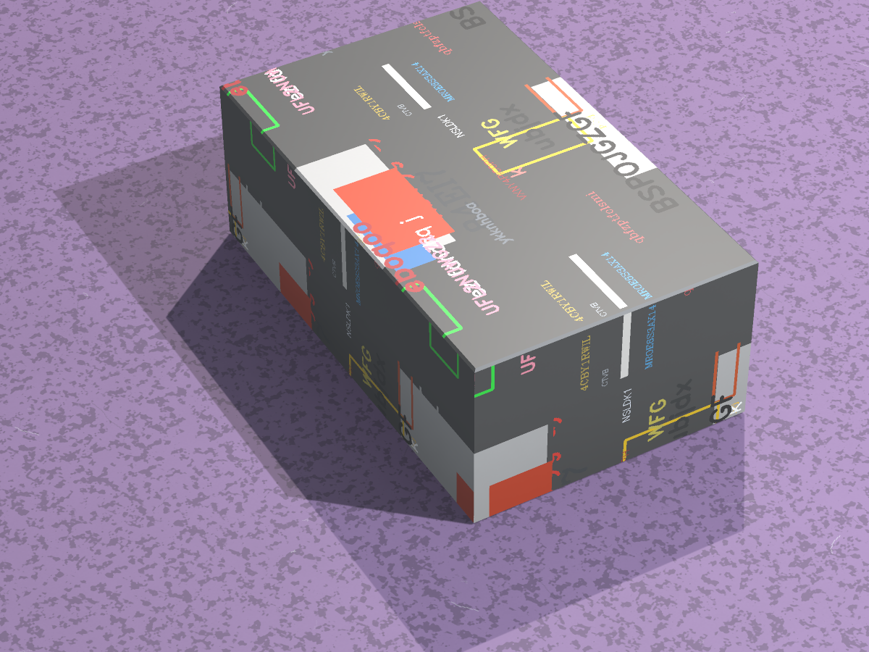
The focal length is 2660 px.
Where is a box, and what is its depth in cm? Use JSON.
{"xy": [487, 256], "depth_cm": 81.5}
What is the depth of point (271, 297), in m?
0.899
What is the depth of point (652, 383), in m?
0.820
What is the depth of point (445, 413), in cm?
80.5
